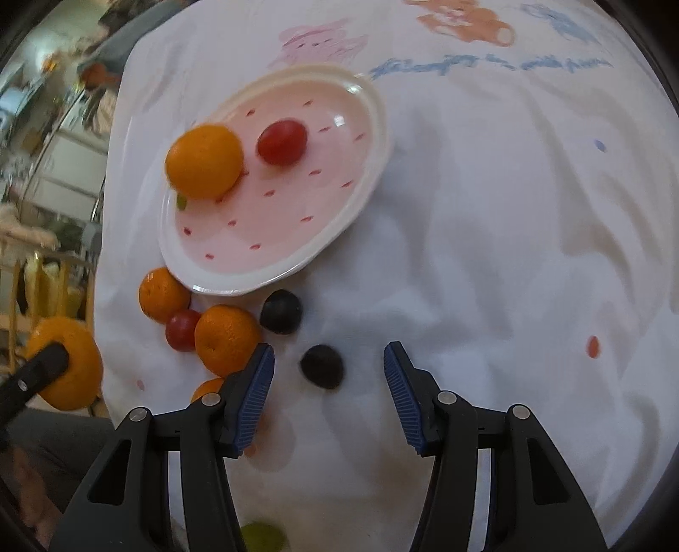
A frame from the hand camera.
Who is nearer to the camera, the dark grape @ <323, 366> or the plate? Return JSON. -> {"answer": "dark grape"}
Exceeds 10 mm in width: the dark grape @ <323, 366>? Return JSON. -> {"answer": true}
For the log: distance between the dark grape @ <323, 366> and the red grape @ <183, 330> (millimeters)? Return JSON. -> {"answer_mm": 102}
